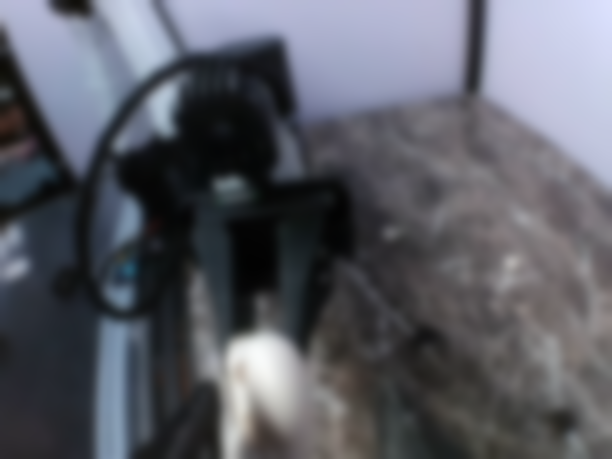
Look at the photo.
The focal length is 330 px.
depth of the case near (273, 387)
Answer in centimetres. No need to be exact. 10 centimetres
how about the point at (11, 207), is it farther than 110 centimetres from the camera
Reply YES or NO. NO
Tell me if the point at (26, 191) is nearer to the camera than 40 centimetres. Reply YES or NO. NO
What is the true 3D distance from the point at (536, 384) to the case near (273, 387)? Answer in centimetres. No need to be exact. 30 centimetres
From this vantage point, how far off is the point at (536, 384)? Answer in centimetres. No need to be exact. 24 centimetres
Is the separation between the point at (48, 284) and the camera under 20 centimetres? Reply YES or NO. NO
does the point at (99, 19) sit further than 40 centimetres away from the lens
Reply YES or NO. NO
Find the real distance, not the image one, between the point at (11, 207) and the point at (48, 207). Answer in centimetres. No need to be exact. 21 centimetres
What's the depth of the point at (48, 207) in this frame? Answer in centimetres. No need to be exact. 60 centimetres
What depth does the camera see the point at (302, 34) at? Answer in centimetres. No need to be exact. 57 centimetres
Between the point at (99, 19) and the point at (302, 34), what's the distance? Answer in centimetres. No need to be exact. 42 centimetres
